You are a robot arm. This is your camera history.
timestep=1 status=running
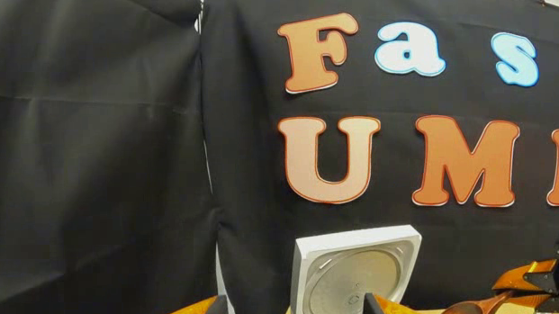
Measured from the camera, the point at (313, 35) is 93 centimetres away.
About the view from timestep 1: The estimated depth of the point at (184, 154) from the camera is 94 centimetres.
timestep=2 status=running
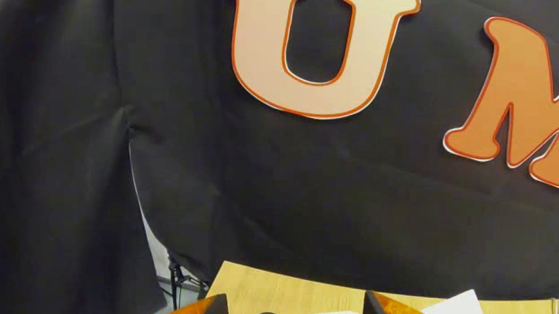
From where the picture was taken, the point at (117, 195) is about 67 centimetres away.
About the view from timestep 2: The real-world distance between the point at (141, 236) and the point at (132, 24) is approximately 68 centimetres.
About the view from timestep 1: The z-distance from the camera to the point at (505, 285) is 23 centimetres.
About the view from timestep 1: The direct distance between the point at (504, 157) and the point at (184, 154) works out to 106 centimetres.
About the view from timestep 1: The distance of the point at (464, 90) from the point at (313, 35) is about 55 centimetres.
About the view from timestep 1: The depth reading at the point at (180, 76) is 94 centimetres.
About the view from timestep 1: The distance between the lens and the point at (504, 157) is 71 centimetres.
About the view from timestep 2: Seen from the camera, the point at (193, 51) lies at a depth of 55 centimetres.
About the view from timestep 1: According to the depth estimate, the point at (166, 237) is 80 centimetres from the camera.
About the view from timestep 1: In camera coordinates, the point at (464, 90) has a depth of 76 centimetres.
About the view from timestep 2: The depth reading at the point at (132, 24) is 52 centimetres.
